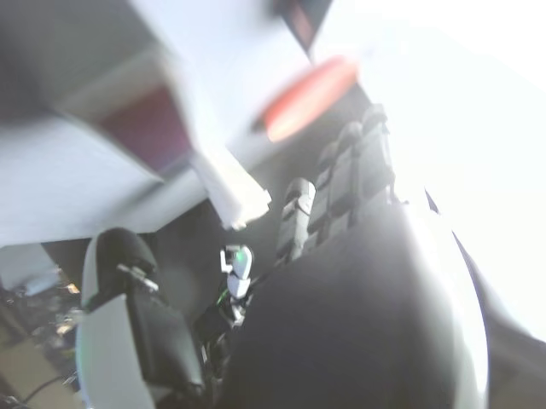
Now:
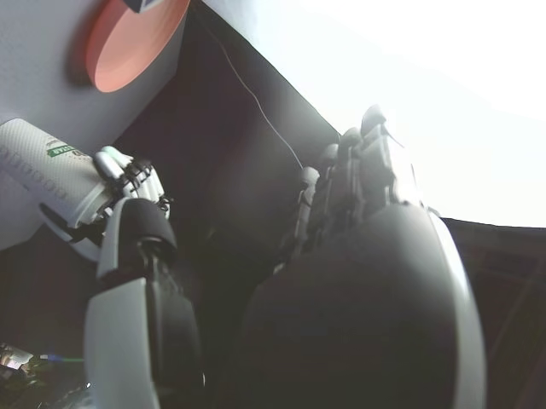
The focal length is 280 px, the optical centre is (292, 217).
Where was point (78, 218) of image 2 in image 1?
[232, 221]
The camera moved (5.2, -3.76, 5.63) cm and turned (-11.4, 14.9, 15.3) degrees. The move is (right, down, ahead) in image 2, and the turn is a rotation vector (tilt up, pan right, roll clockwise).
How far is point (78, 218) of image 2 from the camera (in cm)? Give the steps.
Same point in image 1: (232, 221)
Lens distortion: small
With the camera's turn undone = (232, 221) rotated by (11.4, -14.9, -15.3) degrees = (145, 191)
Shift in x = 145 - 78 = 67 px
Pixels from centre = 145 - 292 = -147 px
Depth = (focal length * move right - pixels from centre * move ahead) / shift = (280 * 5.2 - (-147) * 5.63) / 67 = (1456 - (-827.61)) / 67 = 2283.61 / 67 = 34.1 cm
